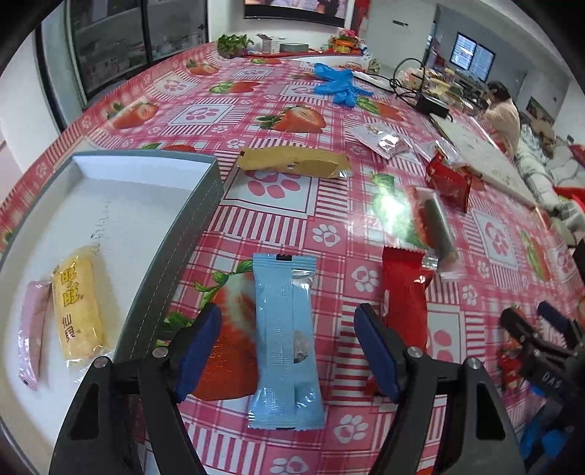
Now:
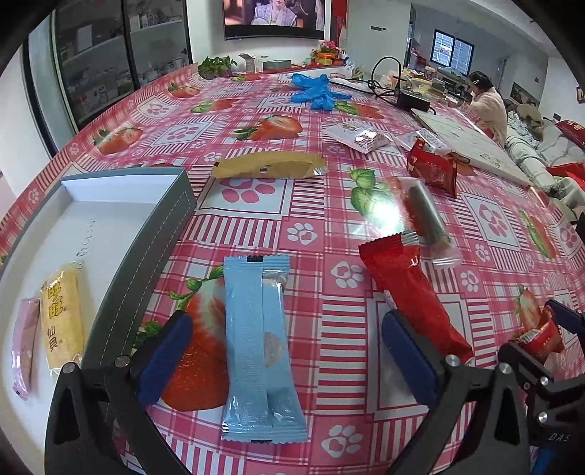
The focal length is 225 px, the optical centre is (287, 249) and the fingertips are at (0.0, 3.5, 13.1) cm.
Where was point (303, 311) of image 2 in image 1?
[325, 310]
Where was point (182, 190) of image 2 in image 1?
[213, 180]
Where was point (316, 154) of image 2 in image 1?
[339, 153]
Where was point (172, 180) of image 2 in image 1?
[204, 169]
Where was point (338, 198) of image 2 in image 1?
[360, 203]
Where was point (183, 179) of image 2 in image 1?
[214, 169]
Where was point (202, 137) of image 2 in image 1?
[223, 120]
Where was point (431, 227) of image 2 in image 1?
[442, 241]
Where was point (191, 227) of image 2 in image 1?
[216, 217]
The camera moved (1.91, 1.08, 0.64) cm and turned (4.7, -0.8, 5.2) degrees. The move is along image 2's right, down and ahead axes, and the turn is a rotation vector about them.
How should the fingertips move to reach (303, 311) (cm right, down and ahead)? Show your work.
In image 1: (325, 310)
Lens distortion: small
With the camera's turn undone = (325, 310) rotated by (-4.7, 0.8, -5.2) degrees = (336, 326)
Parallax in x = 336 - 303 = 33 px
Pixels from centre = 336 - 287 = 49 px
Depth = (focal length * move right - pixels from centre * move ahead) / parallax = (225 * 1.91 - 49 * 0.64) / 33 = (429.75 - 31.36) / 33 = 398.39 / 33 = 12.1 cm
Right of the camera = (x - centre x) * depth / focal length = (303 - 287) * 12.1 / 225 = 0.9 cm
Down from the camera = (y - centre y) * depth / focal length = (311 - 249) * 12.1 / 225 = 3.3 cm
Offset = (right, down, depth) - fingertips = (0.9, 3.3, 12.1) - (0.0, 3.5, 13.1) = (0.9, -0.2, -1.0) cm
Between the fingers? yes
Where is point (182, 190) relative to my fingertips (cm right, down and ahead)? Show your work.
In image 1: (213, 180)
Lens distortion: too large to triangulate
Depth ~ 13.9 cm
Right of the camera ~ -7.2 cm
Down from the camera ~ -4.1 cm
Offset = (right, down, depth) - fingertips = (-7.2, -4.1, 13.9) - (0.0, 3.5, 13.1) = (-7.2, -7.6, 0.8) cm
Between the fingers? no
